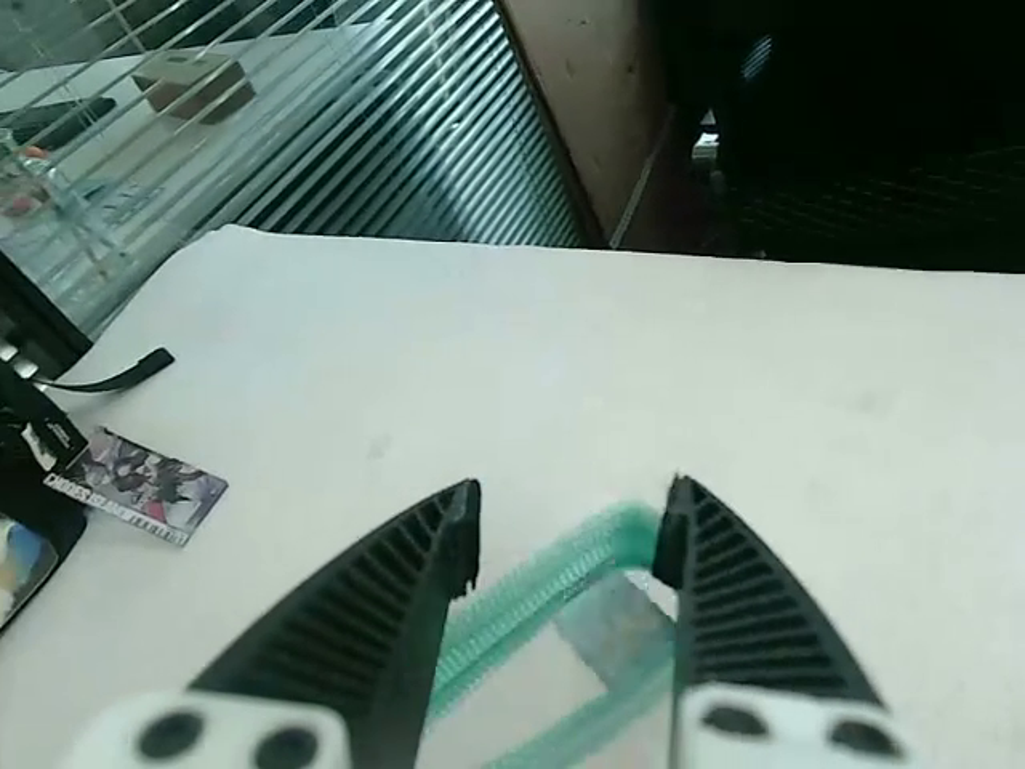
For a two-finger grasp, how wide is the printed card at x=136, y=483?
4.8 centimetres
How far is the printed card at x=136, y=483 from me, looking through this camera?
Its depth is about 47.5 centimetres.
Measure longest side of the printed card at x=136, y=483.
It's about 9.8 centimetres long.
